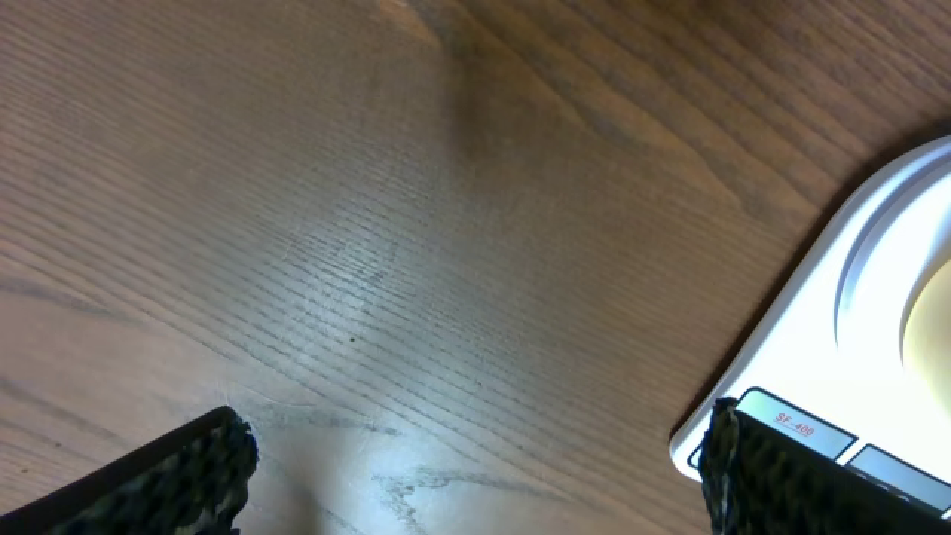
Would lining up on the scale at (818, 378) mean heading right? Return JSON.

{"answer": true}

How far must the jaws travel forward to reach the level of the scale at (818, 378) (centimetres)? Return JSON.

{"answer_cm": 11.3}

